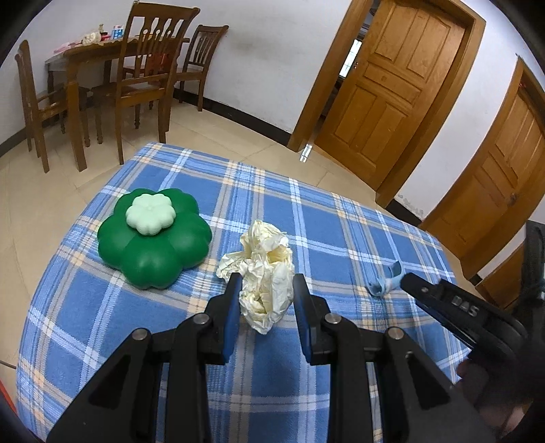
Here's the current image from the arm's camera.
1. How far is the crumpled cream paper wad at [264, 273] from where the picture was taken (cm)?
10.9 cm.
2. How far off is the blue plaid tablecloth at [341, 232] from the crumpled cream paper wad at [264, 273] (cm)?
16.2 cm.
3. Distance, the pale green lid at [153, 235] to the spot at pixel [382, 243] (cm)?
26.8 cm.
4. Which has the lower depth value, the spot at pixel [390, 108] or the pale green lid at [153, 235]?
The pale green lid at [153, 235].
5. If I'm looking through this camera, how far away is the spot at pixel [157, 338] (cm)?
6.6 cm.
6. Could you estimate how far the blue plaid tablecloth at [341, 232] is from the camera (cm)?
24.4 cm.
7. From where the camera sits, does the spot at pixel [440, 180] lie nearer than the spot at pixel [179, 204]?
Nope.
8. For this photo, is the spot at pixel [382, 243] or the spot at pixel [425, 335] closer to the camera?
The spot at pixel [425, 335].
